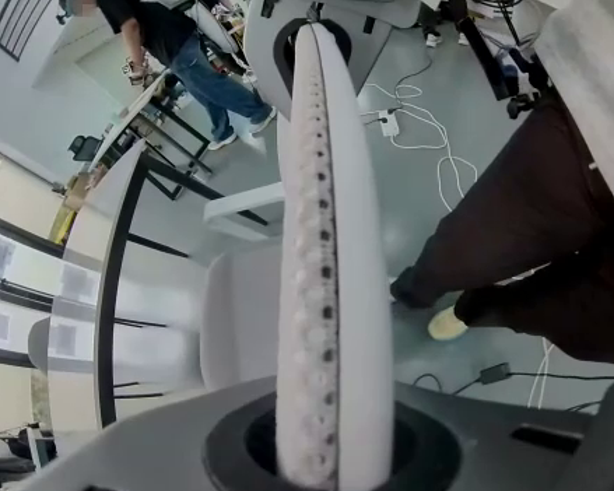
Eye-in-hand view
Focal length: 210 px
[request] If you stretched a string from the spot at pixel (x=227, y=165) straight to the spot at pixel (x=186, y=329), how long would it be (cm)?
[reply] 126.7
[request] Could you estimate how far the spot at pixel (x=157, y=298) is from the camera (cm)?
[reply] 140.1
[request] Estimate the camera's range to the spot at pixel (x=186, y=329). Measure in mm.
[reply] 1193
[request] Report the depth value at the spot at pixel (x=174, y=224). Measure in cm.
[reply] 163.4
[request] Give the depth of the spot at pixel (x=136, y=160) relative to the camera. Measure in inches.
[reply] 21.5
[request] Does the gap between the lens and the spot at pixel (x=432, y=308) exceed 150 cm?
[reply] No.
